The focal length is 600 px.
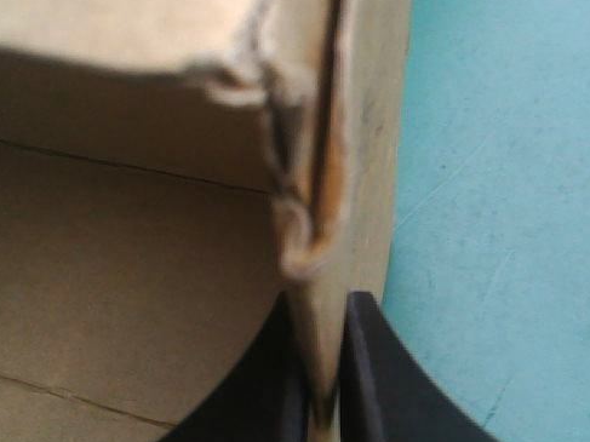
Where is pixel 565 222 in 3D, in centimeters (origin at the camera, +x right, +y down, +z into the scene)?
(11.7, 0.1, 25.6)

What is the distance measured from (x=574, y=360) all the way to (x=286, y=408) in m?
0.19

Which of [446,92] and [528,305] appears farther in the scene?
[446,92]

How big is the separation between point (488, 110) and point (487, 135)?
0.01 meters

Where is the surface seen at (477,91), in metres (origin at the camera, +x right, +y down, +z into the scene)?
(0.090, -0.064, 0.289)

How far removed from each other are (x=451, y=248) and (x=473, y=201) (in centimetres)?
2.5

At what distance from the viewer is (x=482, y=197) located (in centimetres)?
26.6

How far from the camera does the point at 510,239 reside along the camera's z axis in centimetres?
25.7

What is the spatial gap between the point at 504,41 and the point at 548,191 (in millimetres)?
87

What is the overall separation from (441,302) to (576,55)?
146mm

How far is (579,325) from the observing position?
238 millimetres

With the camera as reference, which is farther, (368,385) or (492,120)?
(492,120)

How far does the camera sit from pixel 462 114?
0.936 feet

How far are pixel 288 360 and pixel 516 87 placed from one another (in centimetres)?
23.9

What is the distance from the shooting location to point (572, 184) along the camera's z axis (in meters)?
0.26

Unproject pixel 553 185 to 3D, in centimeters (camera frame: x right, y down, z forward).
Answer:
(11.5, -1.6, 26.4)

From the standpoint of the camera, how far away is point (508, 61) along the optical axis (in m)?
0.29

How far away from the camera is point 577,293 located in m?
0.24

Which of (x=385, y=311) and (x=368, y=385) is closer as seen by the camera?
(x=368, y=385)

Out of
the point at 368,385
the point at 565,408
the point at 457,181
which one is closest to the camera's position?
the point at 368,385

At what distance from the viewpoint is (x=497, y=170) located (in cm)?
27.1

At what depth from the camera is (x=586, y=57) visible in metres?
0.29

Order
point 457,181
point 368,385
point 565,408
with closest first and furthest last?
point 368,385, point 565,408, point 457,181
